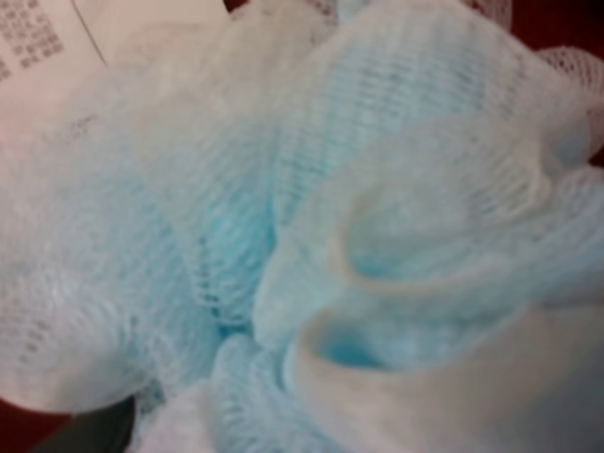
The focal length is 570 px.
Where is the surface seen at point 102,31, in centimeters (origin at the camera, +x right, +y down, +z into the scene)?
(-4.6, -4.5, 13.4)

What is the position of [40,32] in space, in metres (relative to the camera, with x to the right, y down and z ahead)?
(-0.061, -0.045, 0.134)

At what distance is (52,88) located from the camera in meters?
0.139

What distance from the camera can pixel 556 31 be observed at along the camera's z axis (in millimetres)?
128

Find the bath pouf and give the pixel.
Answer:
(311, 218)

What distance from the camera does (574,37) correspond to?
128mm

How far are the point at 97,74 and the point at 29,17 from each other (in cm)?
2.1

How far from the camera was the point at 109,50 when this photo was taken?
13.5cm

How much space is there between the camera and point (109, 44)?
0.442ft

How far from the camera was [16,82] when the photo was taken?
0.140m

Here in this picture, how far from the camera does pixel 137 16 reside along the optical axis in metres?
0.133

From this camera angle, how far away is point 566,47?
12.7cm
